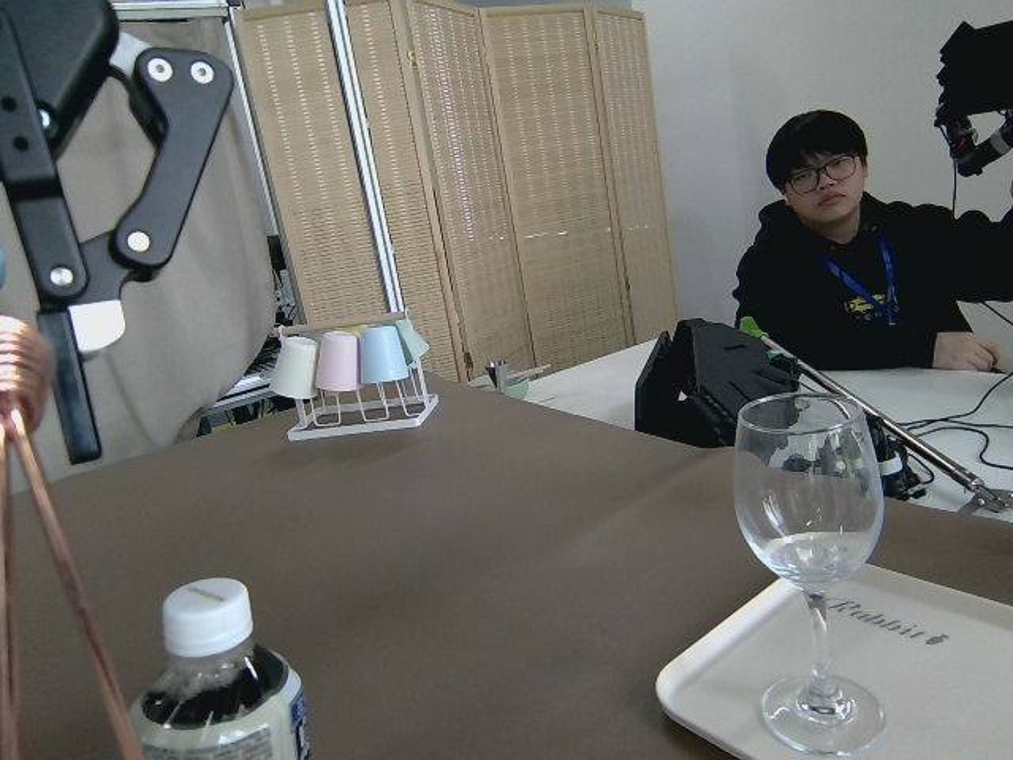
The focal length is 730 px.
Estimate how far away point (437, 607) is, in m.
0.64
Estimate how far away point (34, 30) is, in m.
0.17
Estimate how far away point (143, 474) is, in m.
1.16
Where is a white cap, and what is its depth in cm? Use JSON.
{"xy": [206, 616], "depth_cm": 26.5}
